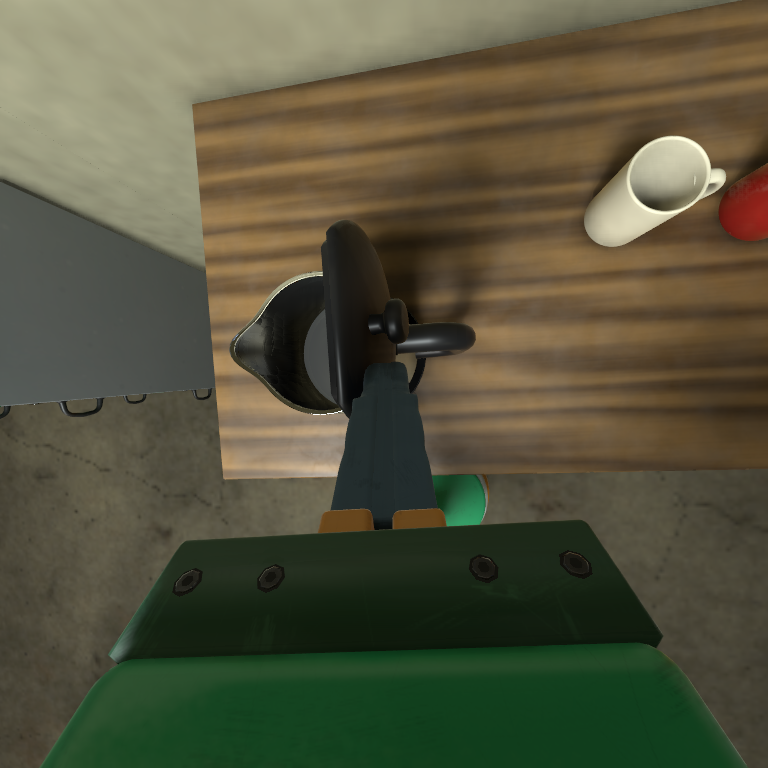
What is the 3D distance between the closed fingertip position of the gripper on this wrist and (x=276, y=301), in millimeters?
156

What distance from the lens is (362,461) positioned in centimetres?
9.4

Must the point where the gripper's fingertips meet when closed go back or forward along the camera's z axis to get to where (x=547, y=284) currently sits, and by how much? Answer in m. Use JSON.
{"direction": "forward", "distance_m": 0.260}

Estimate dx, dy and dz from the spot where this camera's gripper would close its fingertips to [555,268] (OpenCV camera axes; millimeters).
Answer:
(237, -156, 258)

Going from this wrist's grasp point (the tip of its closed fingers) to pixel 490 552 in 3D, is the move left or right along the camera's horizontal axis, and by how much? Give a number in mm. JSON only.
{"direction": "right", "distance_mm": 17}

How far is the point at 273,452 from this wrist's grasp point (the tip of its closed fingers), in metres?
0.39

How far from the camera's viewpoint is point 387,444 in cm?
10.1

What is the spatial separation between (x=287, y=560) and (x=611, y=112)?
0.62m

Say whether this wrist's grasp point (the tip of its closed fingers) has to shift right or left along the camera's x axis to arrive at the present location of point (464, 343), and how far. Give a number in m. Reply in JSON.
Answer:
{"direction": "right", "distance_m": 0.066}

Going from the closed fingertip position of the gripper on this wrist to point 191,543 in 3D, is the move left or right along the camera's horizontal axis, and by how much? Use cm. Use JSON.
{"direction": "left", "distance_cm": 4.0}

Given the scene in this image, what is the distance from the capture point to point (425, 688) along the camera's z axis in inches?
1.52

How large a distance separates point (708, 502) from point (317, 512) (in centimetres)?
164.6

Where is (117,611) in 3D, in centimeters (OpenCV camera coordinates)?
(-140.3, 119.7, 161.2)

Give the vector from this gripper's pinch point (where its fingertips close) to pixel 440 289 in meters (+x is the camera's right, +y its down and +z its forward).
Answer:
(0.081, -0.134, 0.278)

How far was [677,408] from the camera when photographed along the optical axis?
1.362 feet

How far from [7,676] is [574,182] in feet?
10.90

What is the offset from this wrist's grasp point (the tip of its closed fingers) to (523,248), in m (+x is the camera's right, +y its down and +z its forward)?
(0.194, -0.186, 0.262)

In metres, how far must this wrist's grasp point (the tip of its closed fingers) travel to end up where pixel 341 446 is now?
0.33

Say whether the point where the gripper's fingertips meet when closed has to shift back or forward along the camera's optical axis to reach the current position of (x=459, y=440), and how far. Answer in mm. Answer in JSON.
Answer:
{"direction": "forward", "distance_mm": 285}

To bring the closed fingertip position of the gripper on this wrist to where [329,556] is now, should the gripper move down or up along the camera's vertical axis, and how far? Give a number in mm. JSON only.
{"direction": "down", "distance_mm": 36}
